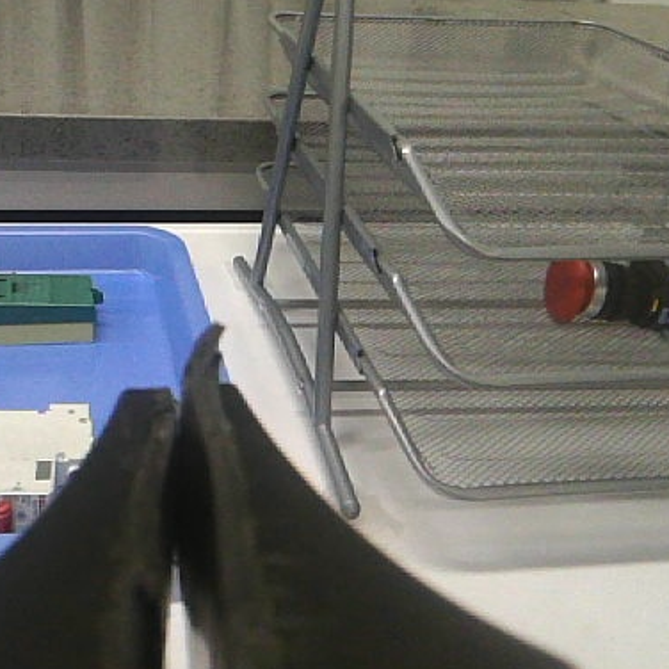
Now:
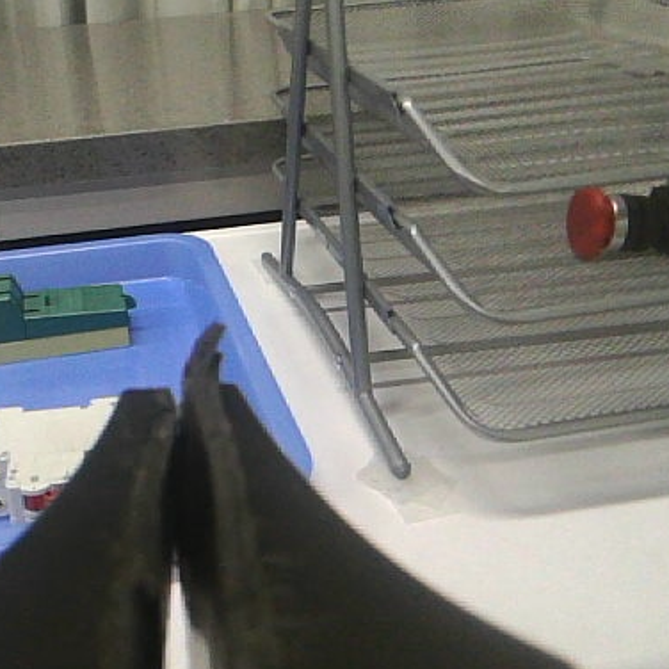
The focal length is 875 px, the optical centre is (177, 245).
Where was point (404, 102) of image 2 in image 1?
[403, 148]
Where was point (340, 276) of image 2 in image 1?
[309, 294]
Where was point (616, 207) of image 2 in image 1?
[597, 275]
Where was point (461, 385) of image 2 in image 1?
[417, 426]
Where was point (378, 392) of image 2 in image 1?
[335, 422]
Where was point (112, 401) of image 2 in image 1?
[71, 409]
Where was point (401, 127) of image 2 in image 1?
[394, 166]
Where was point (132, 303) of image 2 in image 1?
[100, 298]
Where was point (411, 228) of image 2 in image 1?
[393, 275]
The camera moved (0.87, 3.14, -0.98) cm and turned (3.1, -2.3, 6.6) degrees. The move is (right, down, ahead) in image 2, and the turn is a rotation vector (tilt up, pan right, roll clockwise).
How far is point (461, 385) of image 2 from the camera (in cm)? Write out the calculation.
In image 1: (417, 426)
Lens distortion: small
Without the rotation = (417, 426) rotated by (-3.1, 2.3, -6.6) degrees = (481, 447)
Shift in y = 447 - 385 = 62 px
Pixels from centre = 447 - 245 = 202 px
Depth = (focal length * move down - pixels from centre * move ahead) / shift = (875 * 3.14 - 202 * (-0.98)) / 62 = (2747.5 - (-197.96)) / 62 = 2945.46 / 62 = 47.5 cm
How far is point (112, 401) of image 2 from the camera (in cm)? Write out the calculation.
In image 1: (71, 409)
Lens distortion: small
Without the rotation = (71, 409) rotated by (-3.1, 2.3, -6.6) degrees = (128, 467)
Shift in y = 467 - 401 = 66 px
Pixels from centre = 467 - 245 = 222 px
Depth = (focal length * move down - pixels from centre * move ahead) / shift = (875 * 3.14 - 222 * (-0.98)) / 66 = (2747.5 - (-217.56)) / 66 = 2965.06 / 66 = 44.9 cm
